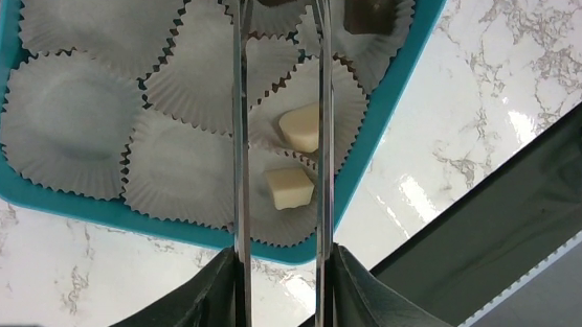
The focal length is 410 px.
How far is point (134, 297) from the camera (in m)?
0.296
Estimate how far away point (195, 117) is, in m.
0.230
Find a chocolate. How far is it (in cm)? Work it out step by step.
Location: (368, 2)
Edges: (344, 7), (394, 9)
Span in the image = sqrt((394 - 344)**2 + (9 - 7)**2) = 50 px
Physical span ~ 2.9 cm
Depth = focal length * physical span / span in the image = 410 * 2.9 / 50 = 23.8 cm
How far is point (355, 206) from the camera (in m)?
0.312
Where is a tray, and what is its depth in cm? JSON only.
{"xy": [5, 183], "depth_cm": 19.8}
